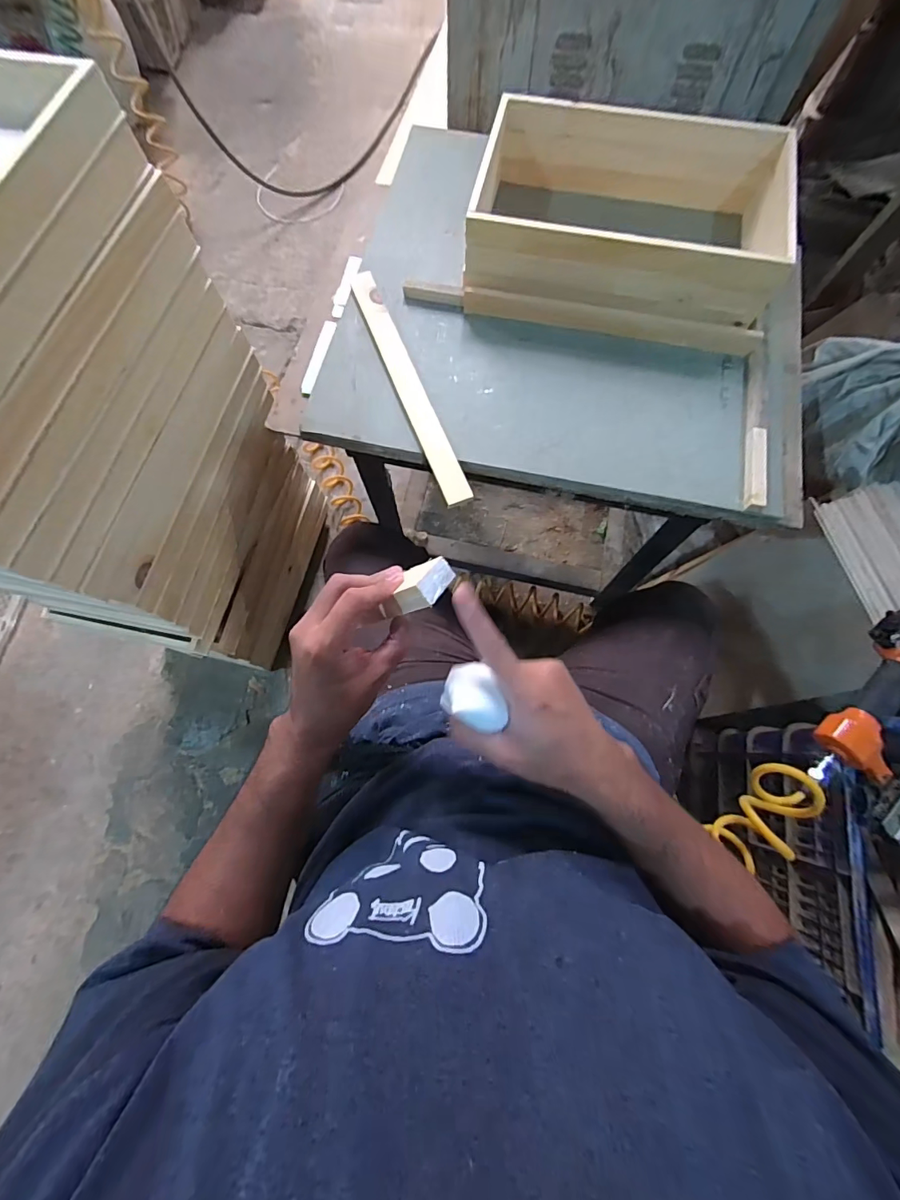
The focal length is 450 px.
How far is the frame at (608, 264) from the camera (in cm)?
61.4
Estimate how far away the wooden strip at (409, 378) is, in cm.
58.4
